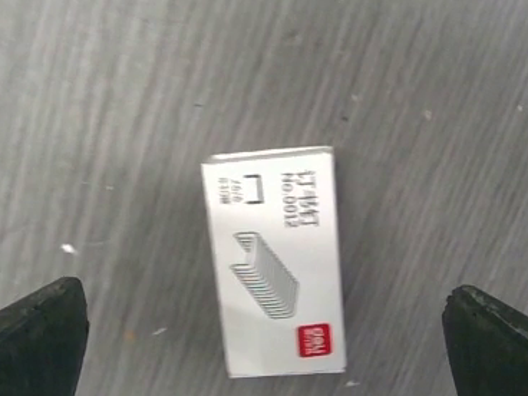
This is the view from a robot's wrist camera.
Q: Can you estimate how long the small white staple box is in inches?
A: approximately 2.2 inches
Q: Is the breadth of the small white staple box smaller than 0.74 inches?
A: no
Q: Need depth of the small white staple box from the camera. Measure in inches.
A: approximately 5.8 inches
